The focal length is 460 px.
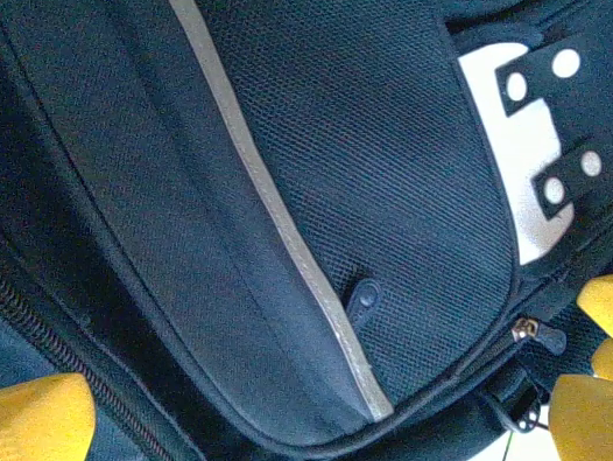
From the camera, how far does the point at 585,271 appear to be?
25.9 cm

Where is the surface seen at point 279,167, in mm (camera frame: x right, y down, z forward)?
(-10, -23, 166)

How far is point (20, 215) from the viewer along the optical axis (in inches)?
5.23

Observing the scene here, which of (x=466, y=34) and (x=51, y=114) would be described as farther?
(x=466, y=34)

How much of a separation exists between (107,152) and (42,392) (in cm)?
7.6

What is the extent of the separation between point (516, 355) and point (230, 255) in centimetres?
18.0

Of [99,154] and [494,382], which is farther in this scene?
[494,382]

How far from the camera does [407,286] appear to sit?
0.193m

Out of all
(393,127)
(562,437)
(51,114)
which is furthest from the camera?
(393,127)

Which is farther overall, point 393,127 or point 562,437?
point 393,127

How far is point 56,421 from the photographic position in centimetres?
8.2

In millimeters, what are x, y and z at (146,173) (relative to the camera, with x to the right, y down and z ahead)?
(-49, -18, 142)

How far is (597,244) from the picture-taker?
0.861ft

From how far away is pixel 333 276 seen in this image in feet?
0.576

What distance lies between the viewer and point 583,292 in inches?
9.34

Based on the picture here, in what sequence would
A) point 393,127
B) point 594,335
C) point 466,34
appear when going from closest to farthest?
1. point 393,127
2. point 466,34
3. point 594,335

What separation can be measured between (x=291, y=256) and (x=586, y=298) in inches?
6.62

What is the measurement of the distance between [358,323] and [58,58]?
13.0 cm

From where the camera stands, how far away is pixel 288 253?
0.540ft

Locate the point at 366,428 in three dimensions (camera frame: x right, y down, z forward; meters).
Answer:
(0.024, 0.078, 0.180)

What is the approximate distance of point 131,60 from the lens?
0.458 ft

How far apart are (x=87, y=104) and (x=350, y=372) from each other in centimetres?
12.6

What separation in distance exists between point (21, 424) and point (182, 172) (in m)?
0.091
